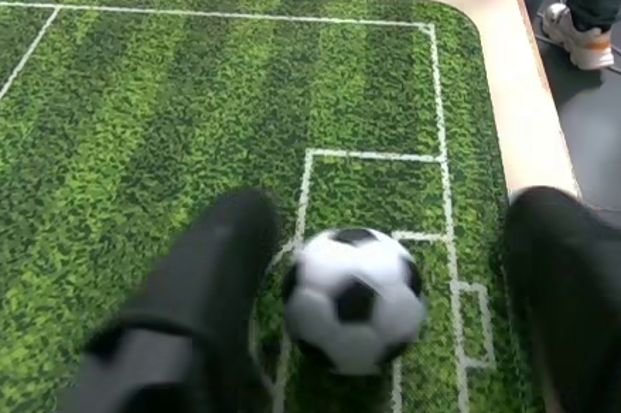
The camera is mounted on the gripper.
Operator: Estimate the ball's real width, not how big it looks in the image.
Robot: ~2.4 centimetres
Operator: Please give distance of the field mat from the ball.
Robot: ~7.5 centimetres
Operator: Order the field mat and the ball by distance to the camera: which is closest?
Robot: The ball
